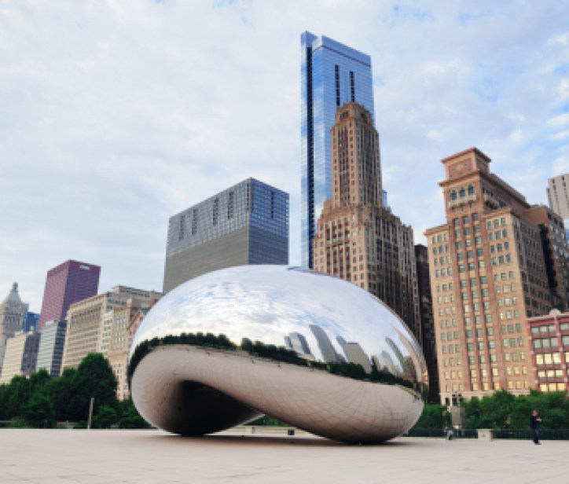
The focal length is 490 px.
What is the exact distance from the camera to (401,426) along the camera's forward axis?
51.0 ft

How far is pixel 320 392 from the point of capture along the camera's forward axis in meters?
13.8

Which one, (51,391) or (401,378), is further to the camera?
(51,391)

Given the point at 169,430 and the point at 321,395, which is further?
the point at 169,430

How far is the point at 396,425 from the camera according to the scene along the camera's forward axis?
15.2 metres

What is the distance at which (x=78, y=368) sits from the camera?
2350 inches

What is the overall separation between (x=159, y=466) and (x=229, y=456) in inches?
94.3

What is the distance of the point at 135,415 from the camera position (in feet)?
154

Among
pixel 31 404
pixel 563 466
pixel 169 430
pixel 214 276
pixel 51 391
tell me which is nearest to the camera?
pixel 563 466

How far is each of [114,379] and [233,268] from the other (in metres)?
50.3

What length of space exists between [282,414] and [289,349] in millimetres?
2632

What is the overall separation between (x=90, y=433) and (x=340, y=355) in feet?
65.4

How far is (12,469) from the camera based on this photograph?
930cm

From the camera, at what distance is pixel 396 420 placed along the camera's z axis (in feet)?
49.2

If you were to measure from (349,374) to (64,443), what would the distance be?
35.6 feet

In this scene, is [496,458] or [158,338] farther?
[158,338]

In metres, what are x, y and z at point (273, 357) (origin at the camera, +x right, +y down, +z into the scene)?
(-0.30, 3.22, 13.74)

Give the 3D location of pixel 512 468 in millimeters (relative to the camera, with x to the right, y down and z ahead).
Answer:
(4665, 4649, 10078)

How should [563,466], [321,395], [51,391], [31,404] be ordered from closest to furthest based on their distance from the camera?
[563,466], [321,395], [31,404], [51,391]

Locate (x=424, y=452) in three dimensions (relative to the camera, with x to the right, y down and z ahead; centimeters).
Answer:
(391, 588, 1369)

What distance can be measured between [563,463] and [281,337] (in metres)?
7.45

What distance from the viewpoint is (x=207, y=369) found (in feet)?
48.7

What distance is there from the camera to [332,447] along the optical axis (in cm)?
1503
